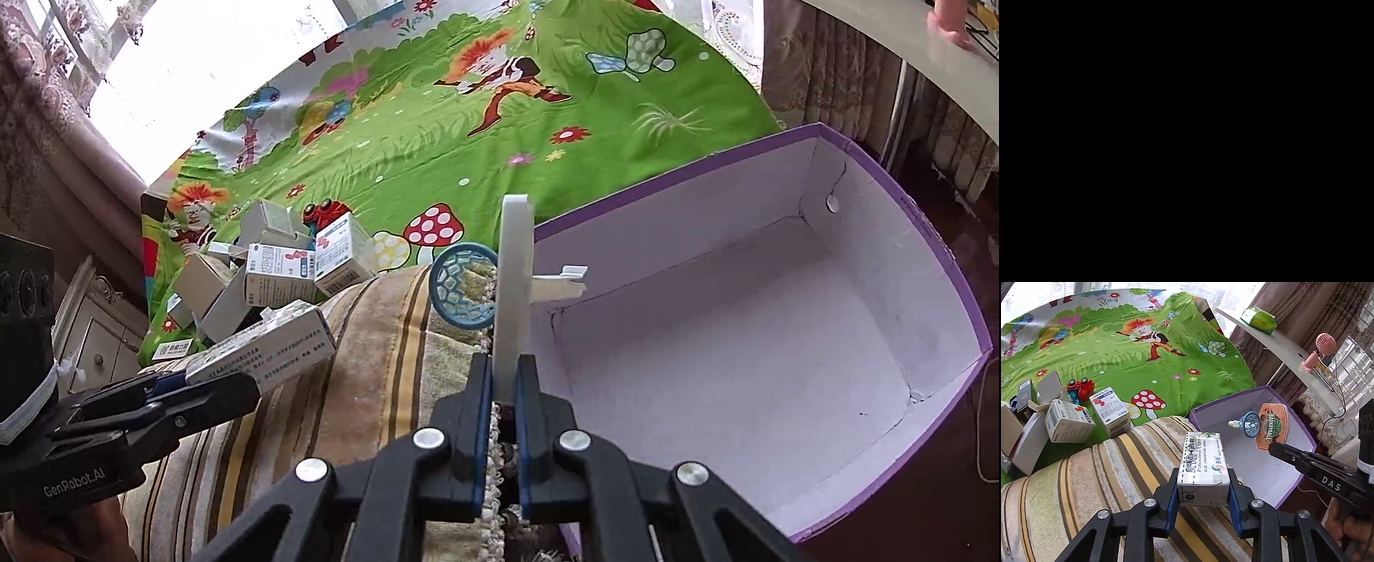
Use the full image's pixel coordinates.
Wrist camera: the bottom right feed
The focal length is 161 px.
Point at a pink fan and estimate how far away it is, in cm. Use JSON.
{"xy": [1320, 352], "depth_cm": 44.1}
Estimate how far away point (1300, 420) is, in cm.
41.5
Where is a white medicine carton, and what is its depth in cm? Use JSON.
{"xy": [1203, 471], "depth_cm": 10.4}
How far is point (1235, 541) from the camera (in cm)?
11.1
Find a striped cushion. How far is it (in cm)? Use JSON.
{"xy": [1101, 485], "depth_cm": 11.7}
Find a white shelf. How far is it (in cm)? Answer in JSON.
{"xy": [1278, 347], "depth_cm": 51.1}
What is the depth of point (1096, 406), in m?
0.194
